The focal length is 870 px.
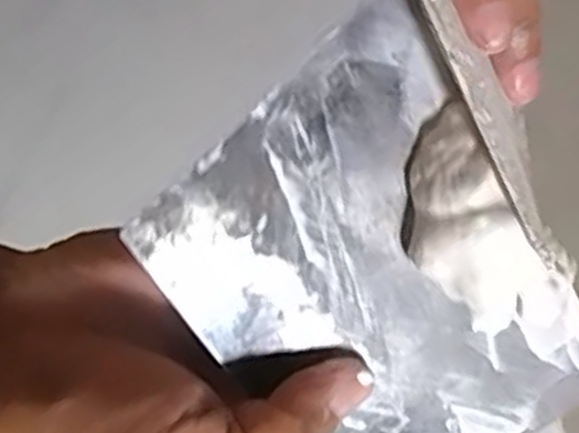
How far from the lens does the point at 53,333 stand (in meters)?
0.22

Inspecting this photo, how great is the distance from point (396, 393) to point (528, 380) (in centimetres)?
4.1

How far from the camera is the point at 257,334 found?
0.23 meters

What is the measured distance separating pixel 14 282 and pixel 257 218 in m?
0.07

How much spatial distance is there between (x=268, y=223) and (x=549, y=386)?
105 mm

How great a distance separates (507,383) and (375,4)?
0.388 feet

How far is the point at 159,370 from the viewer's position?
217 millimetres

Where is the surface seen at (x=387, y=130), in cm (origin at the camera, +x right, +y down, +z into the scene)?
(2.4, -2.1, 21.9)

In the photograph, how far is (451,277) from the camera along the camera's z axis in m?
0.23

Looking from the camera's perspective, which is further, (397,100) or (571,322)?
(571,322)

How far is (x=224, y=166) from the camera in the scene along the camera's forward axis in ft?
0.69

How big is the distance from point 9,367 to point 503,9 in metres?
0.16

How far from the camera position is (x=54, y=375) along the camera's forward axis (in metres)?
0.22

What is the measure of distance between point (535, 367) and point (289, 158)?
0.338 ft

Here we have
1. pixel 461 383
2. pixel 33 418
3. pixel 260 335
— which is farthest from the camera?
pixel 461 383

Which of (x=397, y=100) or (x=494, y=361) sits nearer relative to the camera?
(x=397, y=100)

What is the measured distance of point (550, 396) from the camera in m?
0.26

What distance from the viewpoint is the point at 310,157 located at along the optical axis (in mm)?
214

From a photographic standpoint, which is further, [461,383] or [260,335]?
[461,383]

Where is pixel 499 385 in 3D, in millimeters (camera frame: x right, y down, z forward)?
(61, 49, 256)

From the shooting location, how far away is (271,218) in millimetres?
217

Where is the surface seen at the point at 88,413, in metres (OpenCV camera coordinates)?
(-0.049, 0.048, 0.206)

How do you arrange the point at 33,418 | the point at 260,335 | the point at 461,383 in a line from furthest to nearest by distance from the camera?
the point at 461,383 > the point at 260,335 > the point at 33,418
